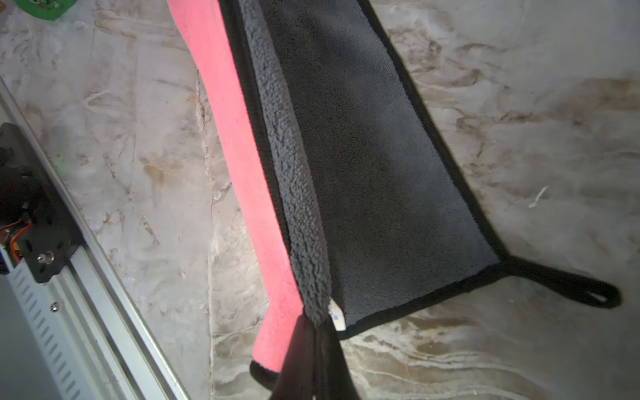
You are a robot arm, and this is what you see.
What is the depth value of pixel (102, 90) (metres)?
0.261 m
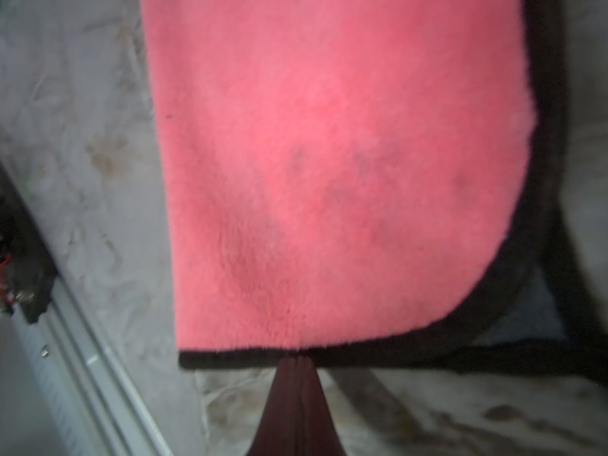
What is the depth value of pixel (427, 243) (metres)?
0.086 m
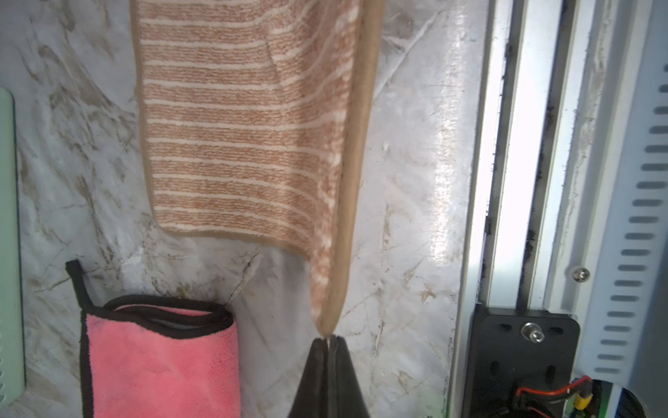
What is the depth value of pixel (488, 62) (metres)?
0.157 m
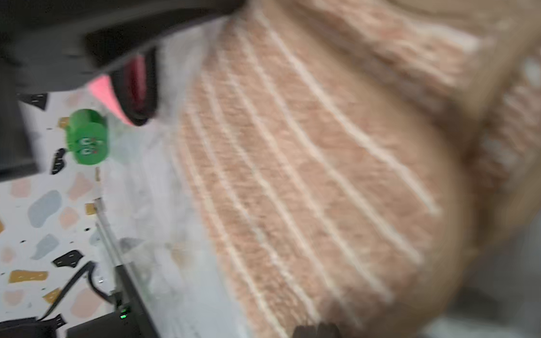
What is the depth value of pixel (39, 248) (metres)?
0.619 m
